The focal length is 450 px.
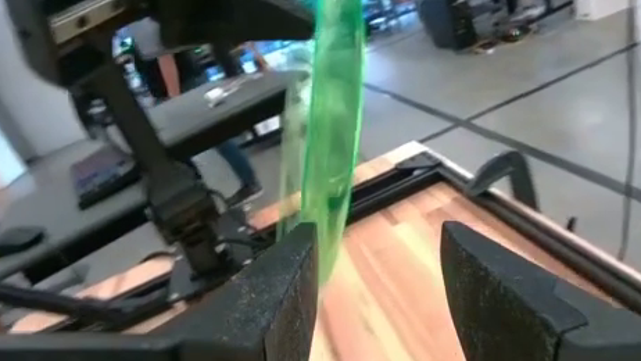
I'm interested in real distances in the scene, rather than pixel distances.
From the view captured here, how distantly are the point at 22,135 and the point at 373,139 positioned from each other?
418.1 centimetres

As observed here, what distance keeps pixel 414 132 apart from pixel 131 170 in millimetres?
2383

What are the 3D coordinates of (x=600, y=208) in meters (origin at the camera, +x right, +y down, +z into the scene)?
(1.142, 0.116, 1.779)

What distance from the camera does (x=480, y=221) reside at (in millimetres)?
559

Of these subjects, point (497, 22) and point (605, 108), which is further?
point (497, 22)

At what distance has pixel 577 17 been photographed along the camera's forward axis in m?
4.110

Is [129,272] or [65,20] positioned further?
[129,272]

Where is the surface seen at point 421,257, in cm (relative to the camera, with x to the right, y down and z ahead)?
(12.2, 9.3, 54.4)

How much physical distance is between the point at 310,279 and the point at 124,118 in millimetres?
499

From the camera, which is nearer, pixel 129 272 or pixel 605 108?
pixel 129 272

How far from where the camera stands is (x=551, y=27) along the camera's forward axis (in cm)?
415.0

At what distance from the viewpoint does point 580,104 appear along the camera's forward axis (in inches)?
102.92

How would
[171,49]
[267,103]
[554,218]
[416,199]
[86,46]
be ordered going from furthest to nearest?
[554,218] → [267,103] → [416,199] → [171,49] → [86,46]

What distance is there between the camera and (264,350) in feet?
0.205

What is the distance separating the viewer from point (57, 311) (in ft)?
2.003

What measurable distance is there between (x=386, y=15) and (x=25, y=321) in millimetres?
5632

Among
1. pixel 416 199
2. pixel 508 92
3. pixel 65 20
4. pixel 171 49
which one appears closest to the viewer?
pixel 65 20

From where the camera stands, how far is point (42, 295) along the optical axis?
0.607m

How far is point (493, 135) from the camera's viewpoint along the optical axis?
267.7 cm

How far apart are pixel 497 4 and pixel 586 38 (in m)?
1.353

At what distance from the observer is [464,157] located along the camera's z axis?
8.431 ft

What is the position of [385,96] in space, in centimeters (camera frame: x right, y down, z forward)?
(59.5, -76.8, 407.0)

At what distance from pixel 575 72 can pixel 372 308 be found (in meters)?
3.207
